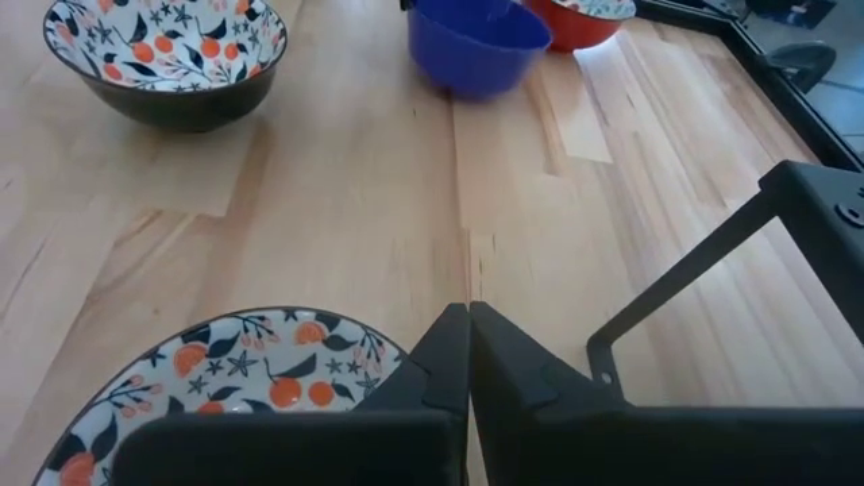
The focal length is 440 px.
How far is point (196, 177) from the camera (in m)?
0.255
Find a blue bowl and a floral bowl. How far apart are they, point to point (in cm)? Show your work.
Blue bowl: pixel (475, 51), depth ≈ 31.6 cm
Floral bowl: pixel (277, 358), depth ≈ 16.7 cm
Difference in the image plane ≈ 20.5 cm
Depth difference = 31.6 - 16.7 = 14.9 cm
Total distance = sqrt(difference in the image plane^2 + depth difference^2) = sqrt(20.5^2 + 14.9^2) = 25.3 cm
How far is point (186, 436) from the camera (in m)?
0.035
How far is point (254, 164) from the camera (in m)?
0.272
